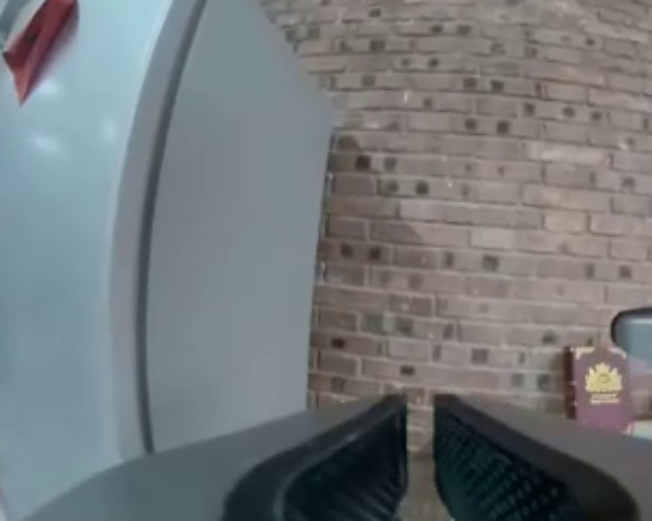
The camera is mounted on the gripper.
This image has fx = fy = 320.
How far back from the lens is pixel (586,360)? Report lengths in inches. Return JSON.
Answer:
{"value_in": 23.1}
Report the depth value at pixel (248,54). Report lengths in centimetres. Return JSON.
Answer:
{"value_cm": 44.4}
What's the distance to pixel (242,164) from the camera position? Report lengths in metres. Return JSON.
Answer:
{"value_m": 0.491}
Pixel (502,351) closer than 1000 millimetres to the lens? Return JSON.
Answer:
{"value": true}
